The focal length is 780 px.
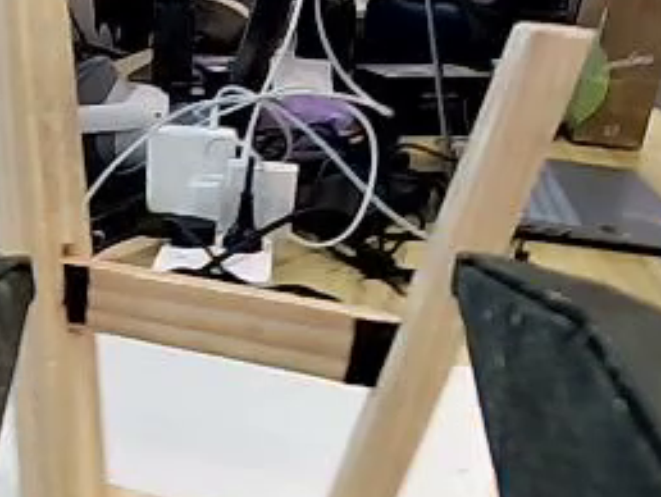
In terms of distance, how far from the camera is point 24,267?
0.10 metres

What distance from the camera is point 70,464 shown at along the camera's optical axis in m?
0.27

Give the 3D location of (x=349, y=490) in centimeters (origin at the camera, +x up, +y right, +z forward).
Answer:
(-7.5, 0.5, 24.6)

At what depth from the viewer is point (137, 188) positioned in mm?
734

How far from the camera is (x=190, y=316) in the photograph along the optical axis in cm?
25.9

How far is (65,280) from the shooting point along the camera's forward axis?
26.0 cm

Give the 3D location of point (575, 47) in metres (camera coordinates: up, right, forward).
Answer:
(0.054, 0.064, 0.214)

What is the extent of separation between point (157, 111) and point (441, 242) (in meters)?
0.59

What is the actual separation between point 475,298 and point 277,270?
0.55 m

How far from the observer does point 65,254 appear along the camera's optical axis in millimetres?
266

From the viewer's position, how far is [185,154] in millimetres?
659

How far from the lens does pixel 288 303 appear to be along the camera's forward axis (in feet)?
0.83

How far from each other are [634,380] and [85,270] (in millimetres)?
223

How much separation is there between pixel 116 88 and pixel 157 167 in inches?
5.47

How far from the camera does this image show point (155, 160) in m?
0.67

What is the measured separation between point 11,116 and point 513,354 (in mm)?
211

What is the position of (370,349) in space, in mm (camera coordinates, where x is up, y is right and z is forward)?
(-32, 12, 251)

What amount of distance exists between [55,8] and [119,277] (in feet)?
0.32
